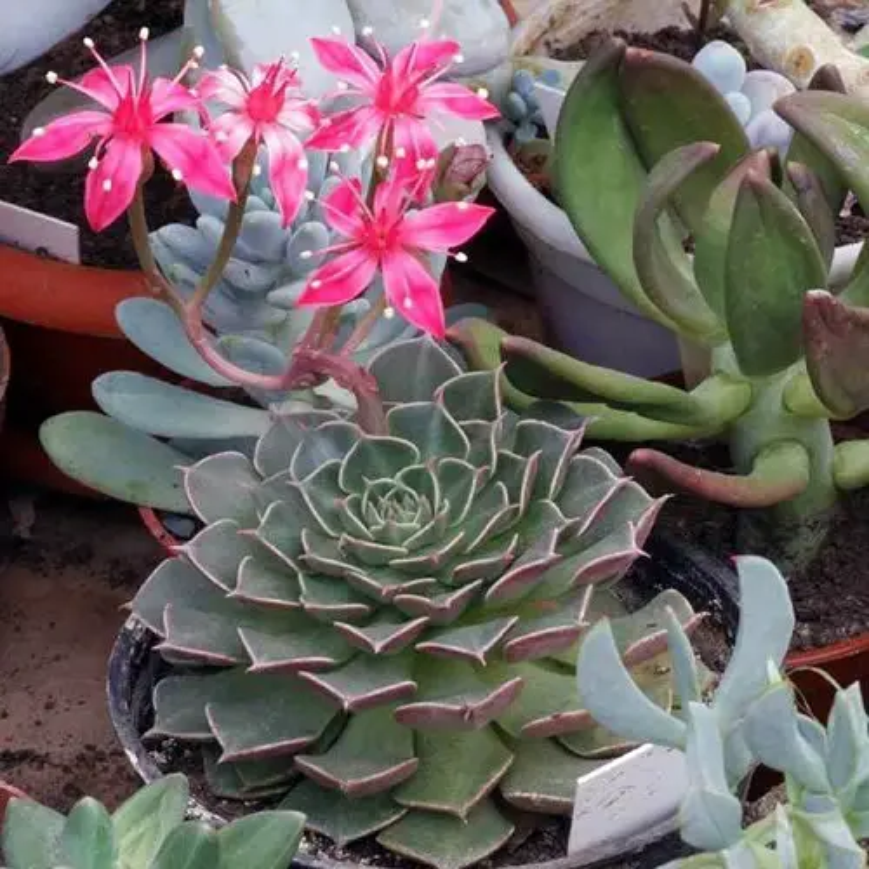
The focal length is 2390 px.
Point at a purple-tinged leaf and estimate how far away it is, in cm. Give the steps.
Position in the image: (364, 756)
Edges: (308, 776), (412, 739)
Apparent size = √((412 − 308)² + (776 − 739)²) = 110 px
Real size ≈ 1.5 cm
Distance from the camera = focal length × real size / apparent size = 2390 × 1.5 / 110 = 32.6 cm
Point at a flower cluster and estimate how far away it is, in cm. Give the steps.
Position in the image: (282, 134)
Edges: (35, 131), (490, 211)
Apparent size = √((490 − 35)² + (211 − 131)²) = 462 px
Real size ≈ 6.1 cm
Distance from the camera = focal length × real size / apparent size = 2390 × 6.1 / 462 = 31.6 cm
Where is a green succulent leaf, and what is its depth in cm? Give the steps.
Position in the image: (602, 171)
Edges: (588, 63), (643, 313)
Apparent size = √((643 − 588)² + (313 − 63)²) = 256 px
Real size ≈ 3.9 cm
Distance from the camera = focal length × real size / apparent size = 2390 × 3.9 / 256 = 36.4 cm
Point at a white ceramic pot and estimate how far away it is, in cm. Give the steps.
Position in the image: (586, 284)
Edges: (489, 183), (676, 346)
Apparent size = √((676 − 489)² + (346 − 183)²) = 248 px
Real size ≈ 4.3 cm
Distance from the camera = focal length × real size / apparent size = 2390 × 4.3 / 248 = 41.4 cm
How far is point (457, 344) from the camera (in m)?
0.360
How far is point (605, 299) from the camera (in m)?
0.411
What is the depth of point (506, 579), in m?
0.314
